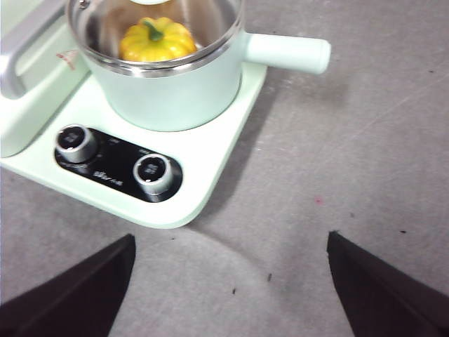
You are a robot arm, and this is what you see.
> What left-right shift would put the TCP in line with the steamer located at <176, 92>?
Approximately 4.8 centimeters to the left.
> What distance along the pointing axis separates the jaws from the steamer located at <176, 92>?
That'd be 17.9 centimeters.
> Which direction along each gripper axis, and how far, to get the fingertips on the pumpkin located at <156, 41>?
It's 7.4 centimeters to the left, 7.4 centimeters up and 23.8 centimeters forward.
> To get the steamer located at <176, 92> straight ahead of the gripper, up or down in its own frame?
Go up.
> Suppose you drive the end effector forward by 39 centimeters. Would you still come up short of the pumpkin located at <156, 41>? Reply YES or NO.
NO
